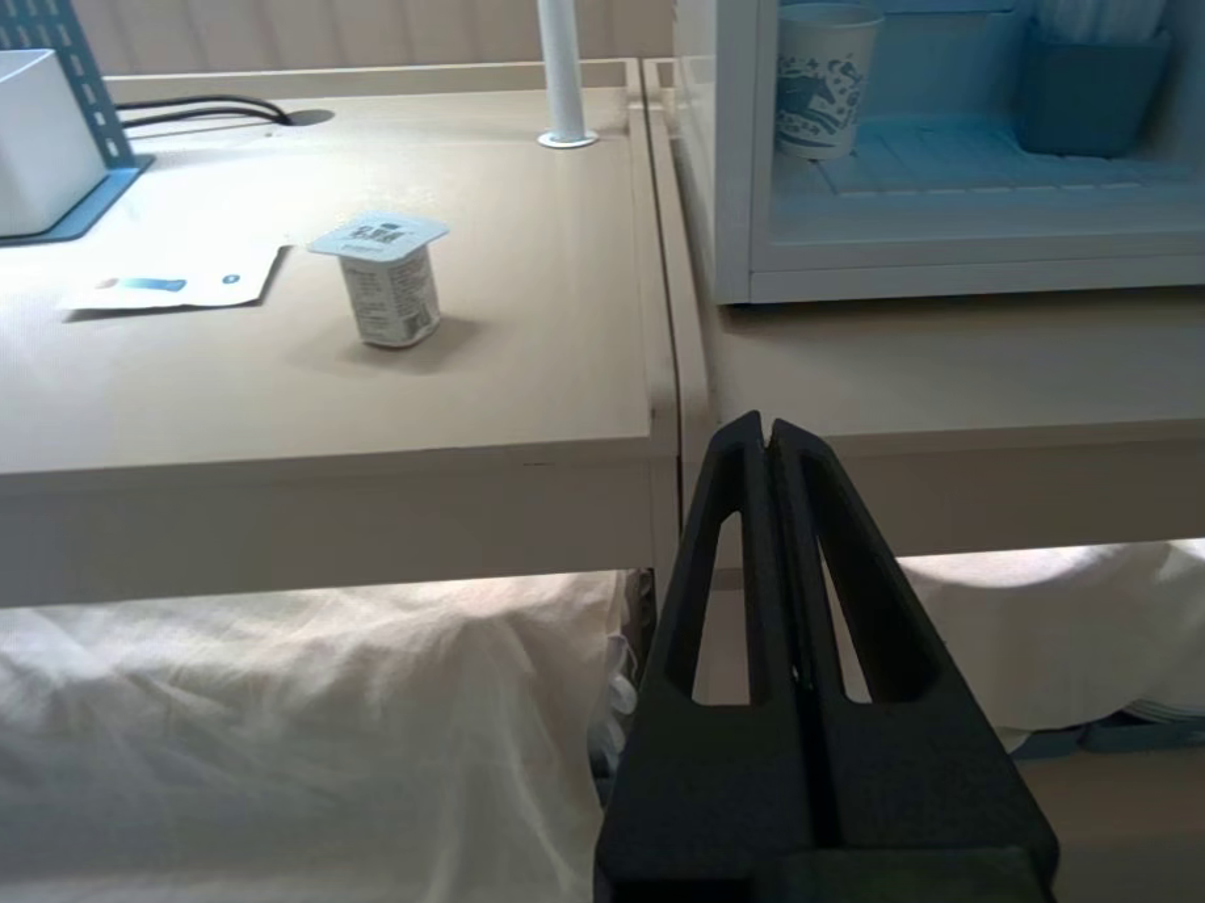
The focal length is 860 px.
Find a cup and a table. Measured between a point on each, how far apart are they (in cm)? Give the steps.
Cup: at (383, 277), depth ≈ 48.6 cm
Table: at (244, 395), depth ≈ 48.2 cm
Gap across the image ≈ 10.2 cm
Depth gap = 48.6 - 48.2 = 0.4 cm
Distance = sqrt(gap across the image^2 + depth gap^2) = sqrt(10.2^2 + 0.4^2) = 10.2 cm
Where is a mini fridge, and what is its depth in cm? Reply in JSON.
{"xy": [733, 156], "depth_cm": 47.1}
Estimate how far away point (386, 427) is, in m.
0.457
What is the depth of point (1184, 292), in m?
0.568
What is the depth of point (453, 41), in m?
0.956
